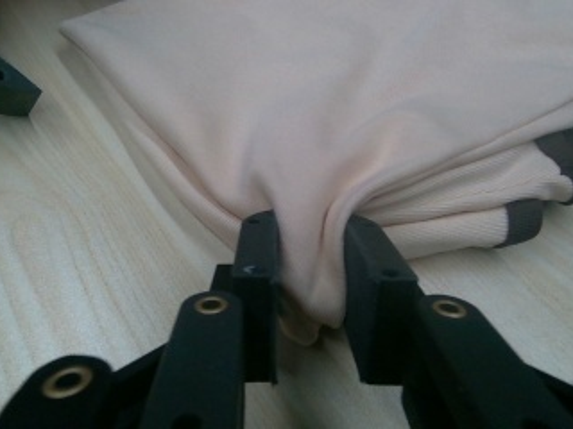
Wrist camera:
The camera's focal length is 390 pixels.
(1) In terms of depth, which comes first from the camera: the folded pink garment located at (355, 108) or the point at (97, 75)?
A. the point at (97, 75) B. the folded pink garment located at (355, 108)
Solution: B
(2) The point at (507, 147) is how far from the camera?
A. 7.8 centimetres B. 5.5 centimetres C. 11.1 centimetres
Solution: C
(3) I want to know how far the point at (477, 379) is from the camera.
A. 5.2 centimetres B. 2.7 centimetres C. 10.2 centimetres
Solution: A
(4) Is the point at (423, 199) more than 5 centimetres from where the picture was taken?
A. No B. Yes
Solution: B
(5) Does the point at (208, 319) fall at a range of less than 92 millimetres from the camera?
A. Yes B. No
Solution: A
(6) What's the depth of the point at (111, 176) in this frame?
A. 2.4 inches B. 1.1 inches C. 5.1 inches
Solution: C
